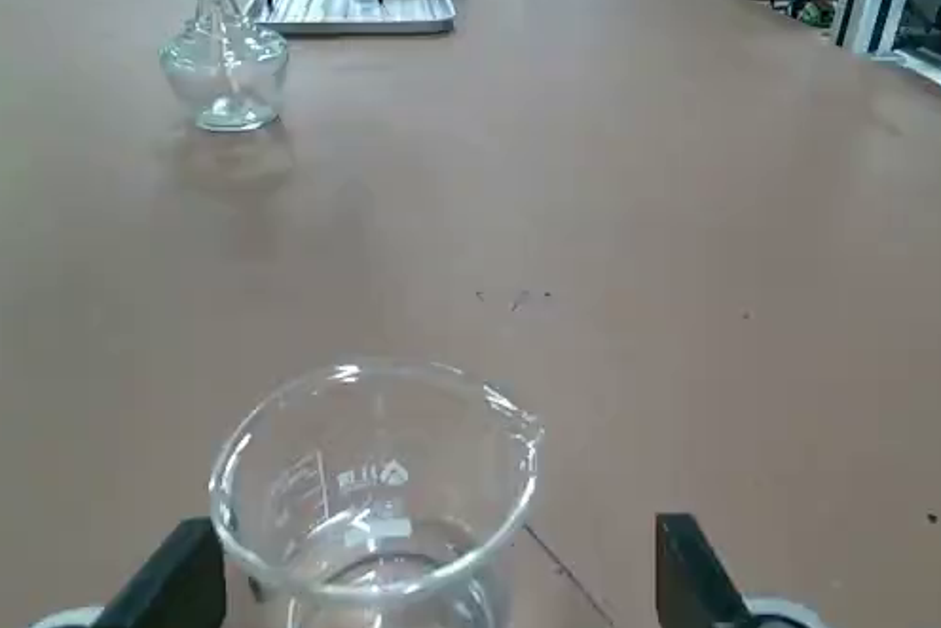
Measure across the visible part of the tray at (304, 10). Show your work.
Real size ≈ 20.7 cm
Edge pixels: (249, 2), (452, 2)
Size in pixels = 452 − 249 = 203 px
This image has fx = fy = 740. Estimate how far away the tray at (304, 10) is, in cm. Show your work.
Distance from the camera = focal length × real size / size in pixels = 740 × 20.7 / 203 = 75.5 cm
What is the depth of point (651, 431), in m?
0.244
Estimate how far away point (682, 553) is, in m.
0.121
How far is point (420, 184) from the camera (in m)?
0.402
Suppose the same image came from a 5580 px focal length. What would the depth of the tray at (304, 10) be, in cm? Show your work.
Distance from the camera = focal length × real size / size in pixels = 5580 × 20.7 / 203 = 569.0 cm
